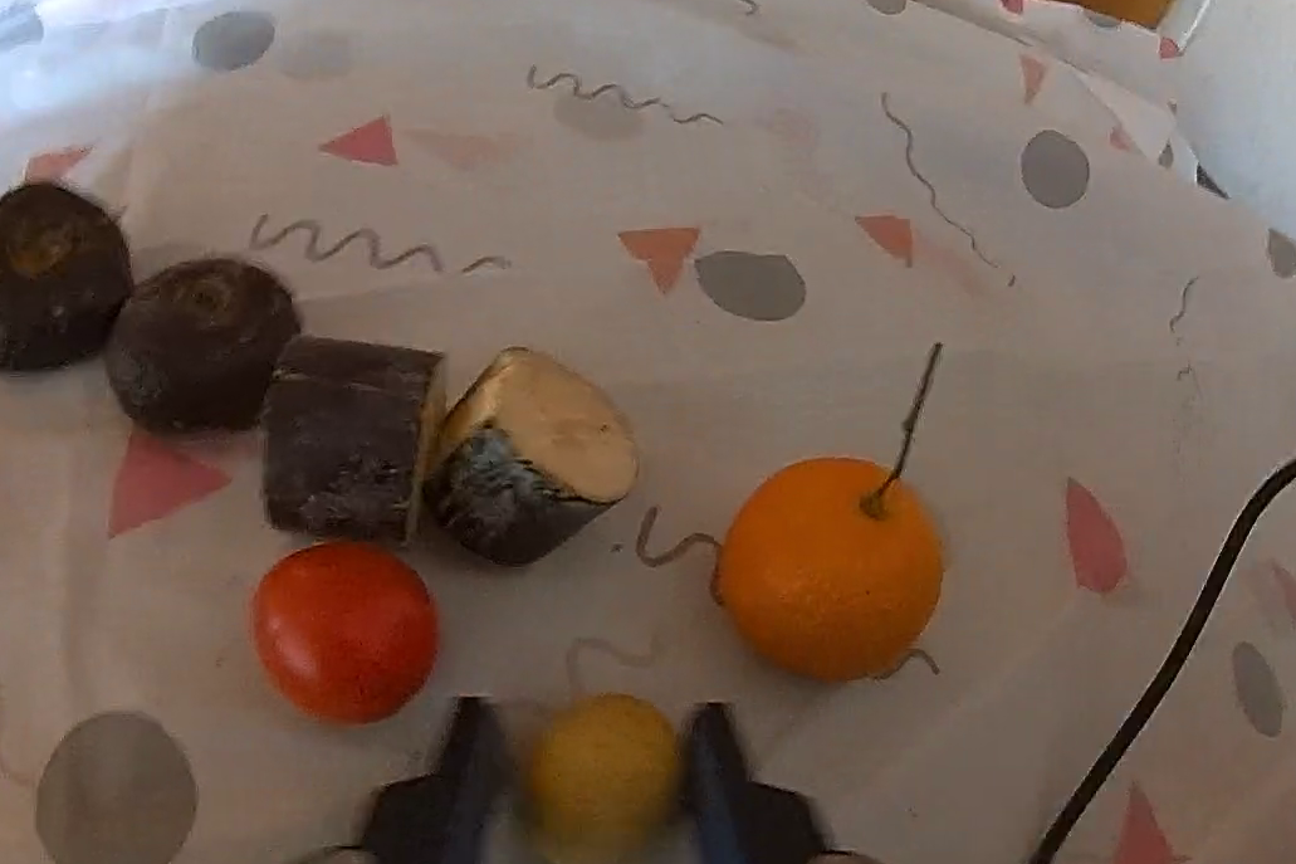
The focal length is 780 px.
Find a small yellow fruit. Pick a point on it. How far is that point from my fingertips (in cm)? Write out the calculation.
Where the fingertips would meet: pixel (585, 720), depth ≈ 13.1 cm
Small yellow fruit: pixel (600, 781), depth ≈ 10.2 cm
Forward = object depth - fingertip depth = 10.2 - 13.1 = -2.9 cm
Right of the fingertips ≈ 0.2 cm
Down from the fingertips ≈ 0.1 cm
Total distance = √(forward² + right² + down²) = √((-2.9)² + 0.2² + 0.1²) = 2.9 cm
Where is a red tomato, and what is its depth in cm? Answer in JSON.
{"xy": [345, 631], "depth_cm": 10.9}
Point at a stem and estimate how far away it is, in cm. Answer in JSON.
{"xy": [908, 439], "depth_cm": 17.4}
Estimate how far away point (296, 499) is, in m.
0.118
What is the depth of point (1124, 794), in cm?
13.9
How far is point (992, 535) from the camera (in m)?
0.170
